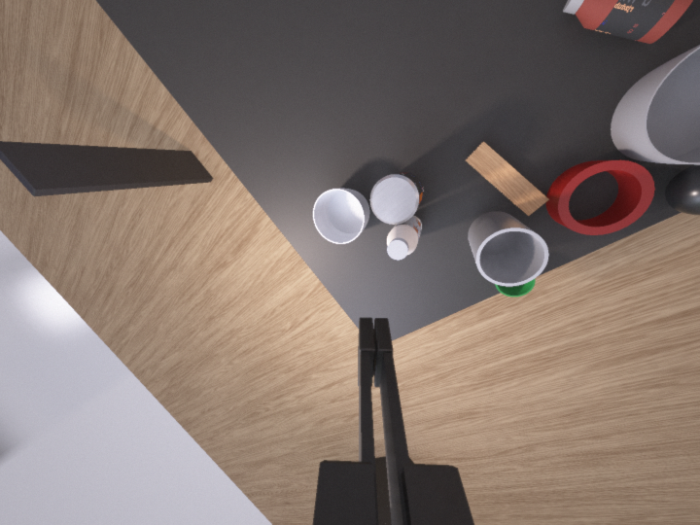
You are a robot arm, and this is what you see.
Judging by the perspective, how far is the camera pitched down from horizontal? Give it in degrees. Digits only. 61
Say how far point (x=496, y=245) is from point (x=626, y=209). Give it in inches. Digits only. 6.4
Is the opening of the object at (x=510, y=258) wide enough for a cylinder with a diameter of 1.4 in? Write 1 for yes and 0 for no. 1
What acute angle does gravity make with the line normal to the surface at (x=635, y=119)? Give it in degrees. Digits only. 88
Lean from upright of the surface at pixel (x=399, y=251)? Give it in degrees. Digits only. 90
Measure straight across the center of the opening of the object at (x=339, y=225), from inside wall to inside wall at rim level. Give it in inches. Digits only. 3.9
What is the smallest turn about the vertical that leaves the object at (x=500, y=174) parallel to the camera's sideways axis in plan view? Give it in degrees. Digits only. 38
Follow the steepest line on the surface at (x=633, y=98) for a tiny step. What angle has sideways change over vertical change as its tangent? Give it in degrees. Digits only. 4
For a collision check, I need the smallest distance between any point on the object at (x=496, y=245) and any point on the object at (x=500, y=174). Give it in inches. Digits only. 0.6
